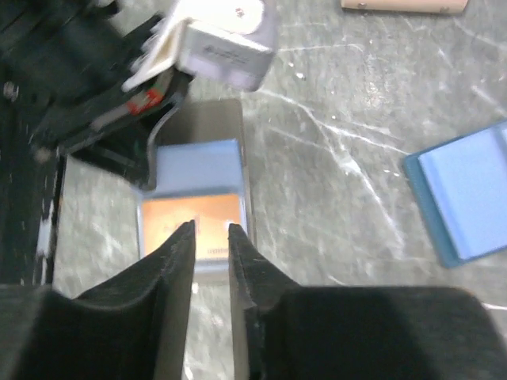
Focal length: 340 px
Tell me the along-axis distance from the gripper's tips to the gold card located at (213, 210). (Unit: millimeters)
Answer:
89 millimeters
